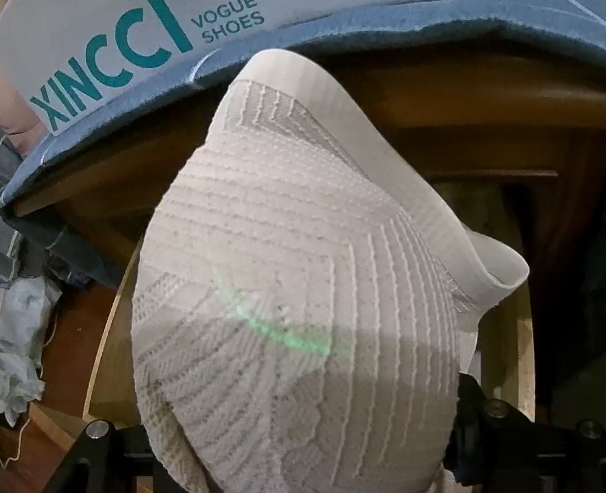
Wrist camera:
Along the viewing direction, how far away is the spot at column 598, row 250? Roughly 16.1 cm.
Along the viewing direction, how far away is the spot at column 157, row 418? Roughly 6.0 cm.
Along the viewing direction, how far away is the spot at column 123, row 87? Roughly 17.4 cm.
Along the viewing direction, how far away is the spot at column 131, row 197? Roughly 24.5 cm.
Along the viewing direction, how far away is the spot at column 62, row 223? Roughly 30.6 cm.
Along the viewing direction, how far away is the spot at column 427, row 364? Roughly 6.6 cm.
